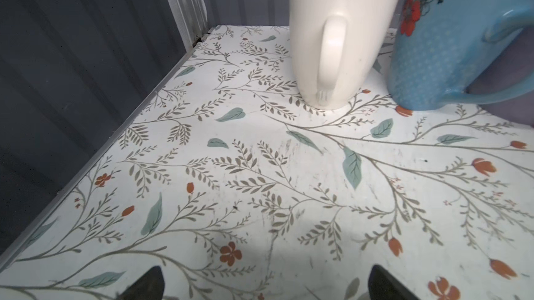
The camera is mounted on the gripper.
Give the sideways, vertical and forward/back distances from the fingertips to the blue mug @ (464, 15). A rough figure will do. Don't use digits.
right one hundred twenty-seven millimetres / up one hundred six millimetres / forward ninety-one millimetres
sideways + vertical offset from gripper axis to the white mug @ (342, 8)
A rough figure will do. Don't use digits.
right fifty-one millimetres / up one hundred ten millimetres
How far ahead of the fingertips, in the direction they point, is the white mug @ (342, 8)? A rough figure will do. Don't use digits.
ninety-seven millimetres
